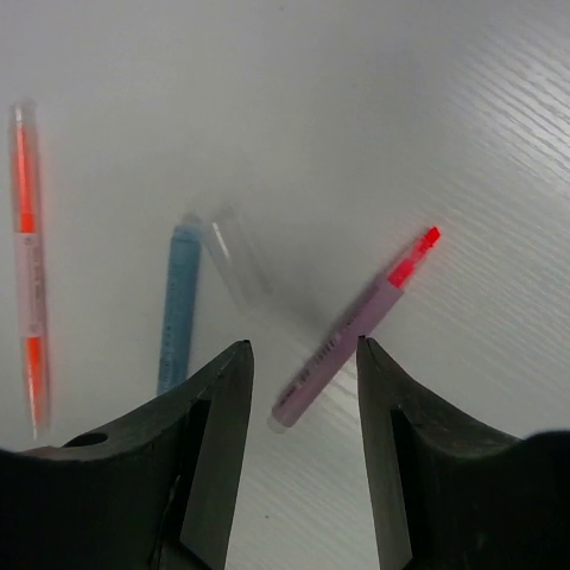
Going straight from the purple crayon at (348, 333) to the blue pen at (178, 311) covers 0.07 m.
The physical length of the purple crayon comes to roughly 0.10 m.
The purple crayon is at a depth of 0.19 m.
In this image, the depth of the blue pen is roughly 0.20 m.
